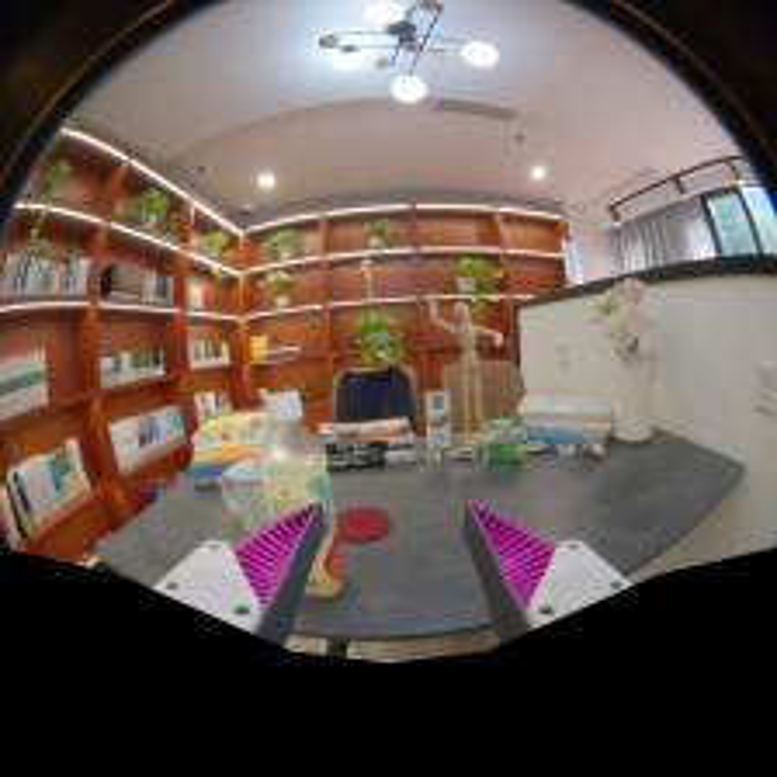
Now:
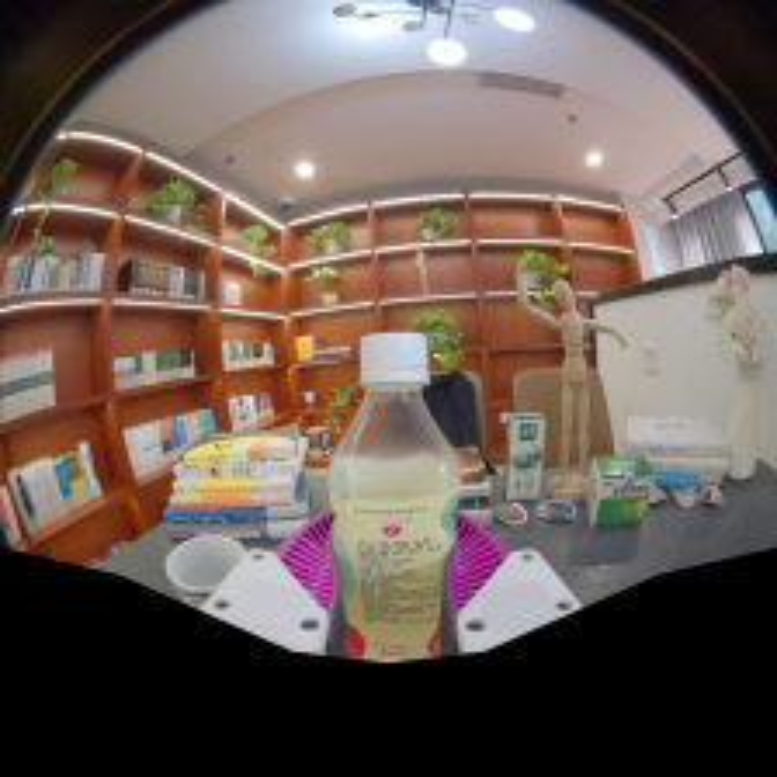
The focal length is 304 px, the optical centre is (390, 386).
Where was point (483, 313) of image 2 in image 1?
[422, 315]
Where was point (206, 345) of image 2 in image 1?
[174, 345]
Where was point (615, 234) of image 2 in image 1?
[554, 241]
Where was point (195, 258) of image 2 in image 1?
[165, 263]
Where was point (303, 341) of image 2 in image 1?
[258, 341]
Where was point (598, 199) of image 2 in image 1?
[539, 209]
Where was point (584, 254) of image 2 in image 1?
[521, 261]
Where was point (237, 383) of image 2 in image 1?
[200, 381]
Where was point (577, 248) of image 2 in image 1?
[514, 254]
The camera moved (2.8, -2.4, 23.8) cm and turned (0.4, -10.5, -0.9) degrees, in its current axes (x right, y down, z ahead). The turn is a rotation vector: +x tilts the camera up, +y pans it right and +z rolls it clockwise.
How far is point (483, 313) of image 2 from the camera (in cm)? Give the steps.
In image 1: (422, 315)
Lens distortion: small
Corrected for the turn = (422, 315) rotated by (-0.4, 10.5, 0.9) degrees = (481, 316)
Parallax in y = 316 − 313 = 3 px, too small to triangulate
Depth by eye ≈ 223.2 cm
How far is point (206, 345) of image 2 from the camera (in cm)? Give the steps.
In image 1: (174, 345)
Lens distortion: too large to triangulate
Depth by eye ≈ 161.2 cm
